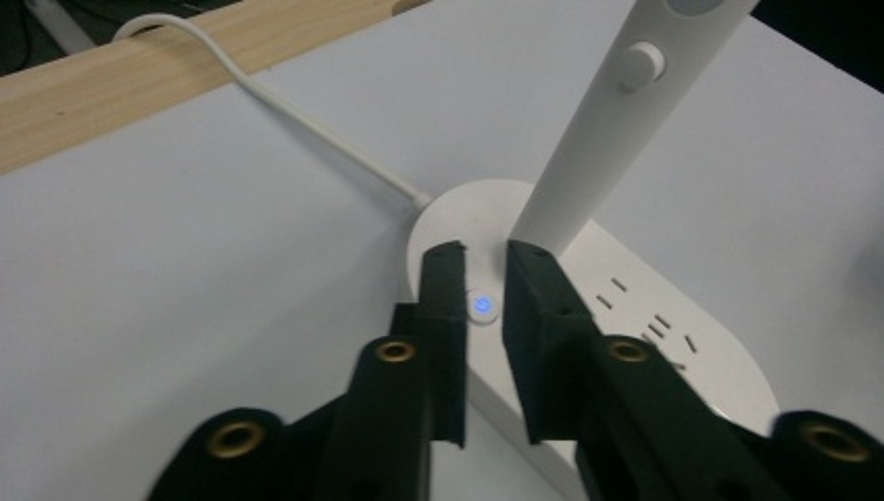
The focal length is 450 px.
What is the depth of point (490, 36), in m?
0.328
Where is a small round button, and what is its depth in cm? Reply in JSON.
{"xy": [480, 305], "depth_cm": 18.6}
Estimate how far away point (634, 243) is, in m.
0.255
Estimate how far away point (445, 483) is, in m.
0.180
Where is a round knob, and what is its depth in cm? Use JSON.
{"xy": [639, 65], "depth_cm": 10.0}
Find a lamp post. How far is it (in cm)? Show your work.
Location: (595, 134)
Edges: (590, 84), (654, 134)
Span in the image = √((654 - 590)² + (134 - 84)²) = 81 px
Actual span ≈ 2.1 cm
Depth = focal length × actual span / span in the image = 450 × 2.1 / 81 = 11.7 cm
